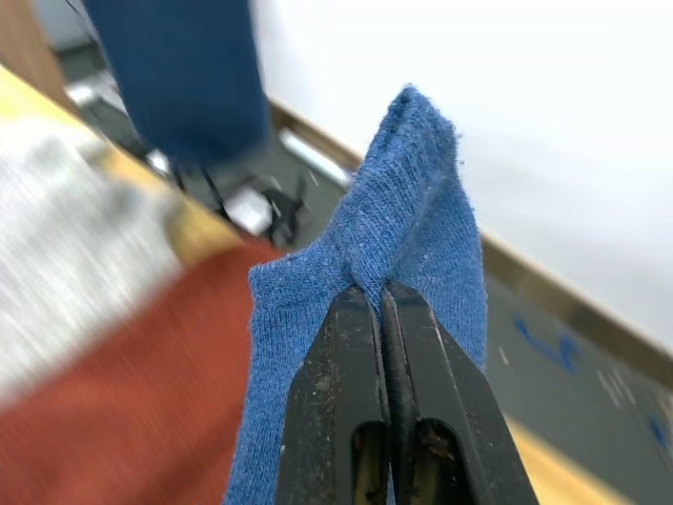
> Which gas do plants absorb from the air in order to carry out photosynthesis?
Carbon dioxide.
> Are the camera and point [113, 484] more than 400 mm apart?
nope
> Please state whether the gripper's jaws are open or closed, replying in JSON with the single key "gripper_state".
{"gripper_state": "closed"}
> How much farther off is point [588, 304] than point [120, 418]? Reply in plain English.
I'd say 740 mm.
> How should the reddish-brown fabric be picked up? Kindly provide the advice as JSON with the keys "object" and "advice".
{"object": "reddish-brown fabric", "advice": "Pinch a fold or an edge of the fabric firmly, then lift it slowly so that it does not slip or drag neighbouring items."}
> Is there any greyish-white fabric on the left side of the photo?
Yes, there is.
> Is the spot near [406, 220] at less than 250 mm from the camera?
yep
